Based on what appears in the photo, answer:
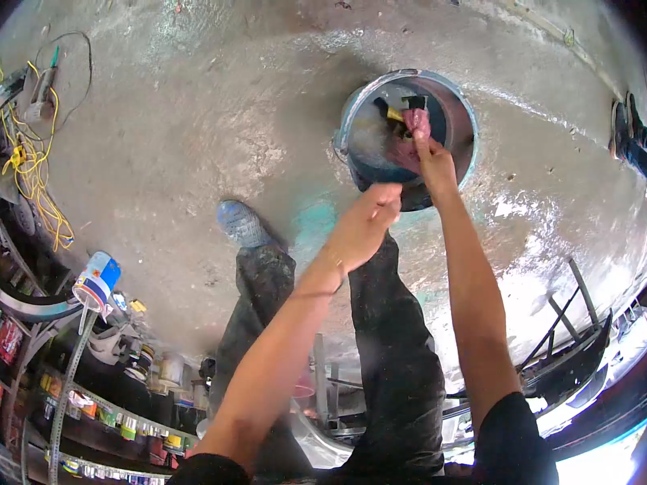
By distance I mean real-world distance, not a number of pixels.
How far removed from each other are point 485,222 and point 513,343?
2069 millimetres

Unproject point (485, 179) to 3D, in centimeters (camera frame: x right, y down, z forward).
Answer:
(54.4, -21.6, 68.7)

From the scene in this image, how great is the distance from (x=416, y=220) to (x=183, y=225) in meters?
0.78

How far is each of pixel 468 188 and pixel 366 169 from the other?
43.4cm

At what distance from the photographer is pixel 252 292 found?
0.59 metres

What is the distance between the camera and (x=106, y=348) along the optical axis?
90.8cm

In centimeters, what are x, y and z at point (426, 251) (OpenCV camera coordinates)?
(38.3, 3.3, 87.6)

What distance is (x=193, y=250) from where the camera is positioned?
808 mm

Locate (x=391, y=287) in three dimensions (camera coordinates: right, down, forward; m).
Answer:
(0.164, 0.108, 0.578)

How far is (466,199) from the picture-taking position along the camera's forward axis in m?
0.74

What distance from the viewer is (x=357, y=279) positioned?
639 mm

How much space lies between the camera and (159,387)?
4.287 ft

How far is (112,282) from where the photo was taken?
2.586ft

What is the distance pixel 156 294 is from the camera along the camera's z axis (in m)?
1.01

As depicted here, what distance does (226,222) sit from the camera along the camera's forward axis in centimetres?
69.2
